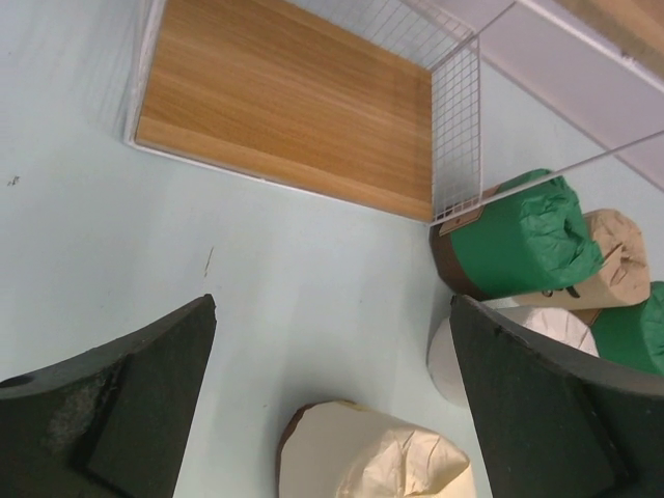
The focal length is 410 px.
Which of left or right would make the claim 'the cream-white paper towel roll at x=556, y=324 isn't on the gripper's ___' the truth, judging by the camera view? Left
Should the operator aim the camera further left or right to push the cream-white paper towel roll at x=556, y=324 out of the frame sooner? Left
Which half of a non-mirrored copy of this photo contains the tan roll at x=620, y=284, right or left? Right
